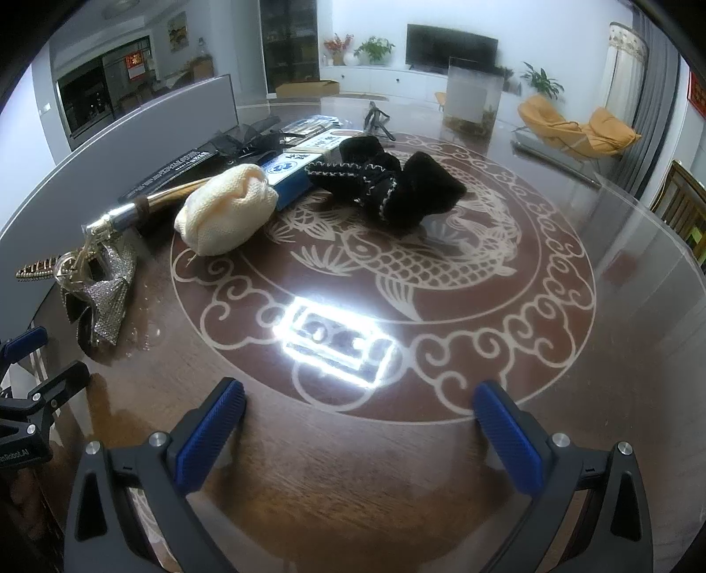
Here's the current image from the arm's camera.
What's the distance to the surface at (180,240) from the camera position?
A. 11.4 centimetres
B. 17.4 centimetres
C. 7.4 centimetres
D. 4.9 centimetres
B.
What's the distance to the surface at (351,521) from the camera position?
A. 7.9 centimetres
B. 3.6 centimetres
A.
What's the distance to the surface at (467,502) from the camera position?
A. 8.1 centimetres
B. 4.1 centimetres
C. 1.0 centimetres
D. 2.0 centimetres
A.
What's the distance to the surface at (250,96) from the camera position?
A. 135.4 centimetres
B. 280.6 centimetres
B.
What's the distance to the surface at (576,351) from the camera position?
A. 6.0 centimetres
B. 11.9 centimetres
B.
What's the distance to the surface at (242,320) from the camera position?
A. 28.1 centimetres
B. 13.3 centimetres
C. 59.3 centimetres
B.
